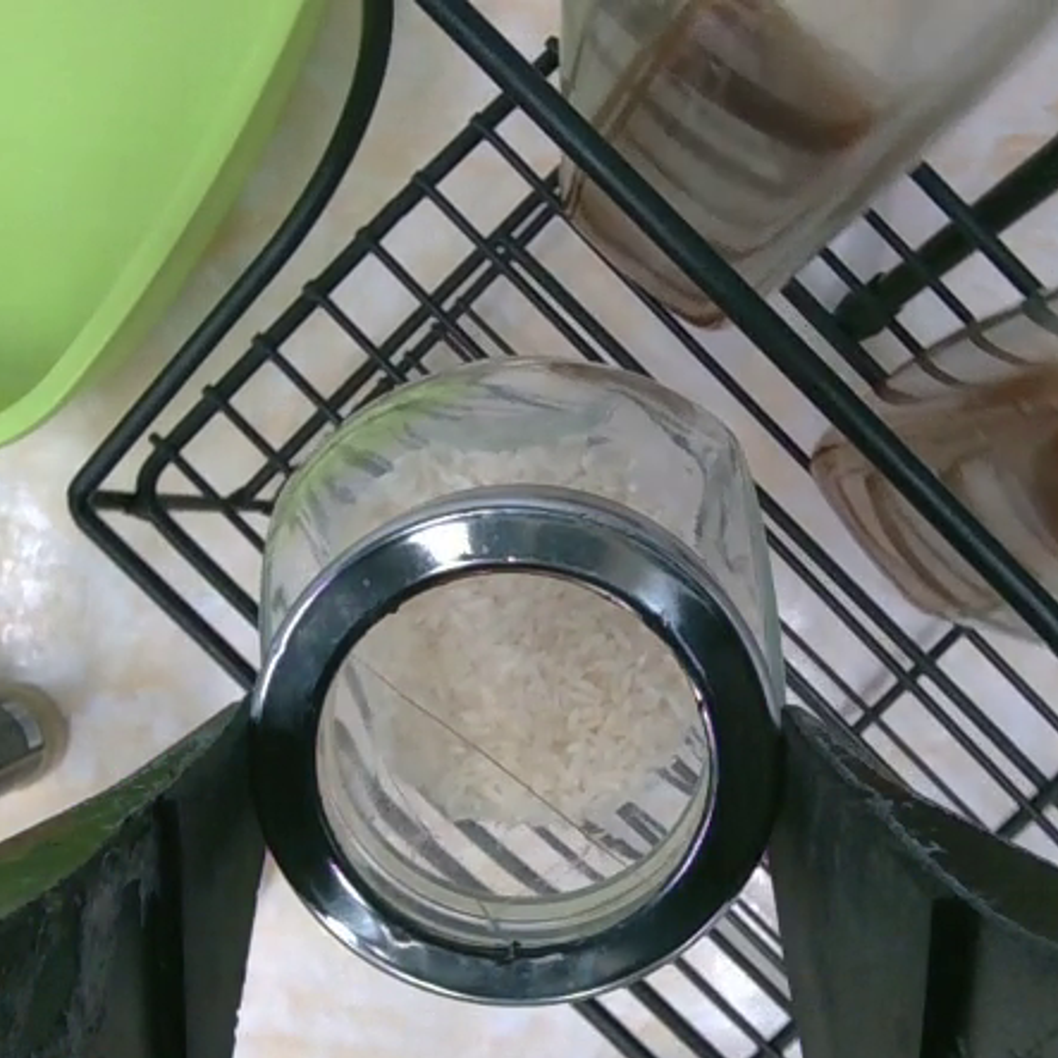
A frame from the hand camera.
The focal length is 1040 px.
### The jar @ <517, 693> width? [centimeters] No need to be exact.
Looks like 6 cm.

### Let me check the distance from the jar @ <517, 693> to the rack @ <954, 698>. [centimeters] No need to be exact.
Looks like 30 cm.

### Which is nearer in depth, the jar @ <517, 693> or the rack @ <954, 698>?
Going with the jar.

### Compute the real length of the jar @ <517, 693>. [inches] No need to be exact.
Roughly 4 in at its longest.

